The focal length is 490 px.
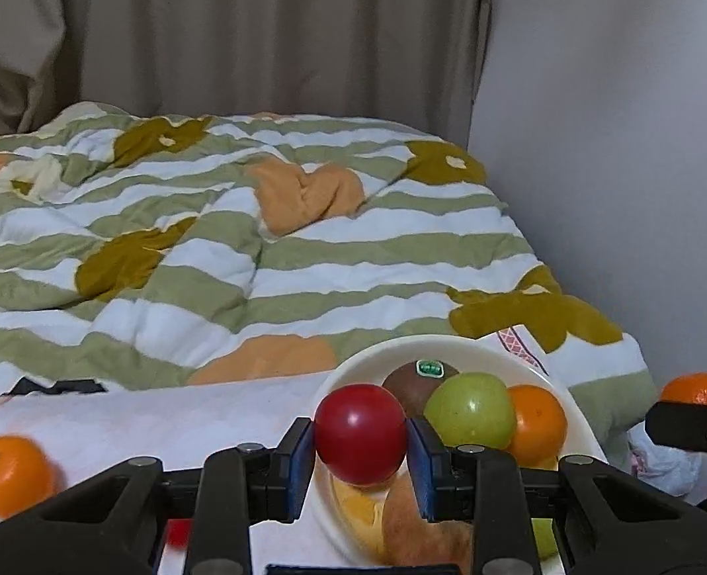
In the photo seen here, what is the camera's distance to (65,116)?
3.453 ft

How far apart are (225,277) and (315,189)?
0.283 m

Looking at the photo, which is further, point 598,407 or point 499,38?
point 499,38

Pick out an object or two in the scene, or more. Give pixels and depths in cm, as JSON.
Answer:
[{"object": "orange", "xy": [12, 476], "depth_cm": 22.6}, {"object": "green sticker", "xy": [428, 368], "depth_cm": 32.3}, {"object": "pale cloth", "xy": [206, 419], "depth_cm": 32.5}, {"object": "red plum", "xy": [361, 434], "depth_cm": 13.7}]

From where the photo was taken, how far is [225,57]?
3.956 feet

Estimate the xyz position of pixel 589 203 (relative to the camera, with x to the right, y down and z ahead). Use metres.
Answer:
(0.468, -0.173, 0.899)

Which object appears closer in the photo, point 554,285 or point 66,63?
point 554,285

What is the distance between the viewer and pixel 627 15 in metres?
0.698

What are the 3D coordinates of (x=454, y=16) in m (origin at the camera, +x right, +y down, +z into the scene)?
(0.267, -0.739, 1.183)

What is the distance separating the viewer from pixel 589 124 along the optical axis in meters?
0.863

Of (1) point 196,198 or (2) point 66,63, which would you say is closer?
(1) point 196,198

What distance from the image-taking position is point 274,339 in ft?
1.952

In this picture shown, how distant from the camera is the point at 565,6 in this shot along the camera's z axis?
852 mm

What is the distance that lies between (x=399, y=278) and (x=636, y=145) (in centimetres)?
49.6

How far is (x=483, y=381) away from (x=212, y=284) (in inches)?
18.23

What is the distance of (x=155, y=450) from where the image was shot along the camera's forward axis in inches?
11.77

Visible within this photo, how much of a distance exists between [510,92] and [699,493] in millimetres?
970

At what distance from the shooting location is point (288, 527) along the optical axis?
0.272 m
